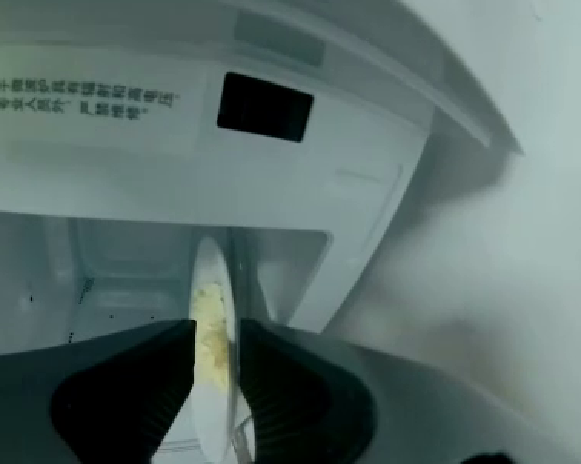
Q1. what is distance of the spot at pixel (114, 36) to the camera
Answer in cm.
A1. 2.6

Q2. Depth reading at the spot at pixel (85, 53) (cm)?
A2. 2.5

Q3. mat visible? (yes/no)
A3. No

